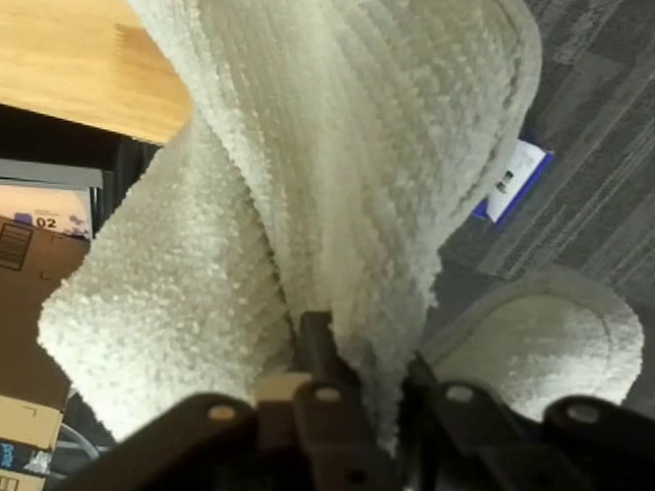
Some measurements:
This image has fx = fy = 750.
Question: What's the range from the camera to point [381, 99]?
Answer: 17.3 cm or so.

Question: Camera distance of point [146, 278]?
Answer: Roughly 17.9 cm from the viewpoint.

Question: Which is farther out, point [74, 205] or point [651, 231]?
Answer: Probably point [651, 231].

